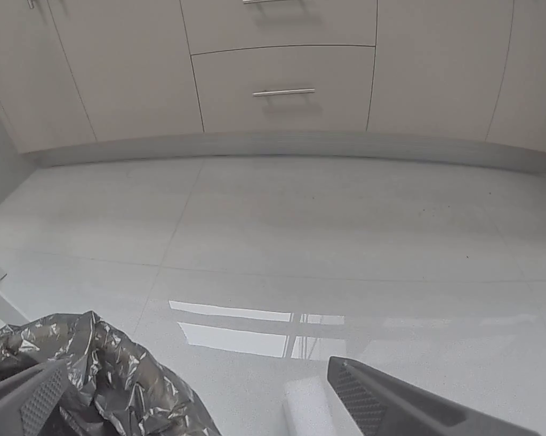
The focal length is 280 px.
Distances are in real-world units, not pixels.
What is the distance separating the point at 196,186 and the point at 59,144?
0.559 meters

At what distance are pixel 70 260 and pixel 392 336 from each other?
0.686 meters

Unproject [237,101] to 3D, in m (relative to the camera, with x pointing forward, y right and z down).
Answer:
(0.699, -0.084, -0.307)

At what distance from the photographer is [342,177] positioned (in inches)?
30.85

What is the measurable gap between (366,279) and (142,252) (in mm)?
466

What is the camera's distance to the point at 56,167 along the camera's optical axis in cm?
88.4

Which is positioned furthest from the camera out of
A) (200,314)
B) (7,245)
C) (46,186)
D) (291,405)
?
(46,186)

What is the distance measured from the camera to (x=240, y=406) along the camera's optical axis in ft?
1.128

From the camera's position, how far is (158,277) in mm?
508

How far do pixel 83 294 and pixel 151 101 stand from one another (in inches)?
21.57

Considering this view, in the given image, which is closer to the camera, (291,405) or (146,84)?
(291,405)

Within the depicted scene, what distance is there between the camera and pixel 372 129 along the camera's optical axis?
73.9cm

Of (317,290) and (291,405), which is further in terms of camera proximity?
(317,290)

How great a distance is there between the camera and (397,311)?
473 millimetres

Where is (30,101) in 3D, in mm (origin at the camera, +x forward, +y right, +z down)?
(642, -780, -414)

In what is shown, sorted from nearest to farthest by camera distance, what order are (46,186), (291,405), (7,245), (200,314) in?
(291,405)
(200,314)
(7,245)
(46,186)

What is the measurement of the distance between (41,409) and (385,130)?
0.835 m

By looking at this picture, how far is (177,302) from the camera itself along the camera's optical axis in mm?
469

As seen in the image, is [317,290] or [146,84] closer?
[317,290]

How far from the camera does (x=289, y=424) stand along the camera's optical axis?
0.263 metres

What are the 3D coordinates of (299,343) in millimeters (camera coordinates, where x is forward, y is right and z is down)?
(426, 49, 198)

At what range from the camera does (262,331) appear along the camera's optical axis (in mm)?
438

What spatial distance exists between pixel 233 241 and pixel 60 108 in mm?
717
